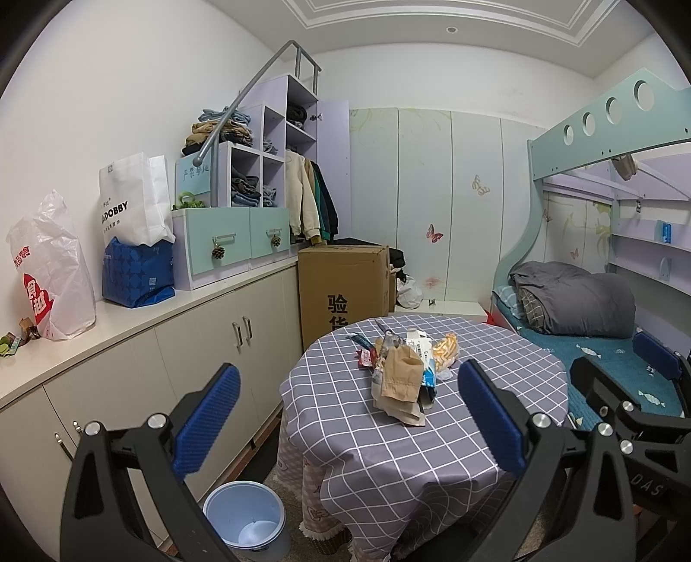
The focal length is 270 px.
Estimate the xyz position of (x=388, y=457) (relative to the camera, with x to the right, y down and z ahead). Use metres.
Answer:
(0.052, 0.212, 0.283)

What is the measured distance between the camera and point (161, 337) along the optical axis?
0.60 meters

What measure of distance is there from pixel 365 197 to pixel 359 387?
1.67m

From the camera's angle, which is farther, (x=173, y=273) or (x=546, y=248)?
(x=546, y=248)

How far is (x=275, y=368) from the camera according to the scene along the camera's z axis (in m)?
1.24

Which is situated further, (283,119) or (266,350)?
(283,119)

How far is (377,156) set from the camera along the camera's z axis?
5.824ft

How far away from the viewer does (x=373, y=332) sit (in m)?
0.67

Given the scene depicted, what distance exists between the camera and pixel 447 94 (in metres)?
1.51

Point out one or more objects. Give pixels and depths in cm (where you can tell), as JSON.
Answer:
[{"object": "light-blue bin", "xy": [246, 519]}, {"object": "cabinet", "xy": [207, 346], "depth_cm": 78.5}]

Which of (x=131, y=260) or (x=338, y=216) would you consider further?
(x=338, y=216)

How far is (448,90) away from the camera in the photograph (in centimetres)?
150.0

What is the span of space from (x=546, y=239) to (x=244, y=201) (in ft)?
6.63

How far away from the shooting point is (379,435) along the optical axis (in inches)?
12.86

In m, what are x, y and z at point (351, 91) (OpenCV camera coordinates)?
(0.034, -1.573, 1.685)

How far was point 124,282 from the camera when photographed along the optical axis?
626 mm

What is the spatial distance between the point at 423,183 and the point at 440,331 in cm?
142.4

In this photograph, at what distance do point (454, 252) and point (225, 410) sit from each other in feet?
6.34
